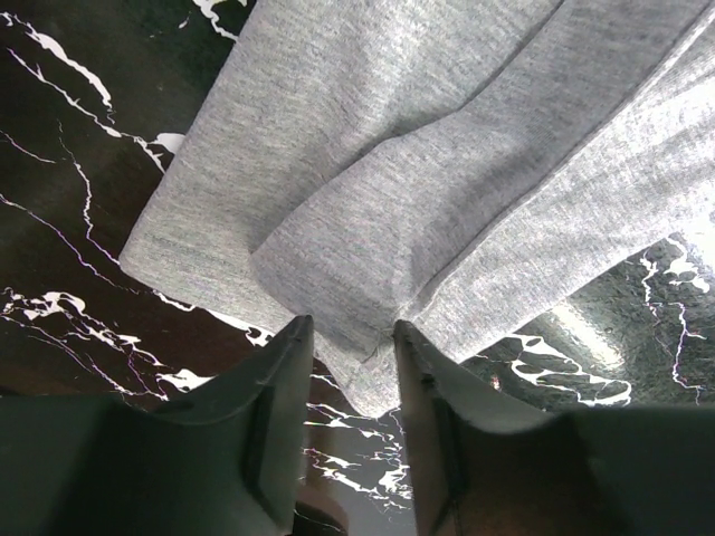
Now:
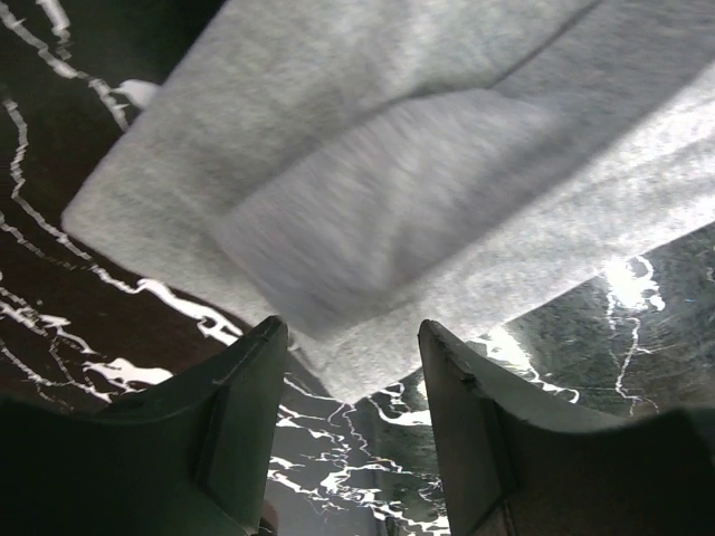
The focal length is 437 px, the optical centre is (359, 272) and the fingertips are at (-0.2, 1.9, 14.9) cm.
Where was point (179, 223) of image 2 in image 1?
[209, 257]
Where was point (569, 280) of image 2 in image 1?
[578, 277]
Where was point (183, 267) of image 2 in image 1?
[218, 293]
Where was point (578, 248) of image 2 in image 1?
[580, 244]
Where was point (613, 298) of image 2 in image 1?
[649, 284]
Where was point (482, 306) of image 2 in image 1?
[492, 309]
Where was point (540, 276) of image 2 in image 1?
[545, 274]
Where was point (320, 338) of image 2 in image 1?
[341, 355]
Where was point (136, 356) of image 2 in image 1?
[197, 367]
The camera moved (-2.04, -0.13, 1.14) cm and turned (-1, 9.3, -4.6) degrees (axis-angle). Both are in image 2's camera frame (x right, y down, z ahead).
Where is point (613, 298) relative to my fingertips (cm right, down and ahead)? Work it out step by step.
In image 1: (649, 284)
Lens distortion: small
Corrected for the turn = (649, 284) rotated by (1, -9.3, 4.6) degrees = (555, 294)
Shift in x = 555 - 613 = -58 px
Pixels from centre = 555 - 359 = 196 px
Depth = (focal length * move right - pixels from centre * move ahead) / shift = (437 * (-2.04) - 196 * 1.14) / (-58) = (-891.48 - 223.44) / (-58) = -1114.92 / (-58) = 19.2 cm
Right of the camera ≈ 11.4 cm
Down from the camera ≈ 1.2 cm
From the fingertips = (right, down, depth) - fingertips = (11.4, 1.2, 19.2) - (-0.2, 1.9, 14.9) = (11.6, -0.7, 4.3) cm
Between the fingers? no
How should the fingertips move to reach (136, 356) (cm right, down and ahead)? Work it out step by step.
In image 1: (197, 367)
Lens distortion: small
Corrected for the turn = (197, 367) rotated by (1, -9.3, 4.6) degrees = (104, 349)
Shift in x = 104 - 136 = -32 px
Pixels from centre = 104 - 359 = -255 px
Depth = (focal length * move right - pixels from centre * move ahead) / shift = (437 * (-2.04) - (-255) * 1.14) / (-32) = (-891.48 - (-290.7)) / (-32) = -600.78 / (-32) = 18.8 cm
Right of the camera = (x - centre x) * depth / focal length = (136 - 359) * 18.8 / 437 = -9.6 cm
Down from the camera = (y - centre y) * depth / focal length = (356 - 272) * 18.8 / 437 = 3.6 cm
From the fingertips = (right, down, depth) - fingertips = (-9.6, 3.6, 18.8) - (-0.2, 1.9, 14.9) = (-9.4, 1.7, 3.9) cm
Between the fingers? no
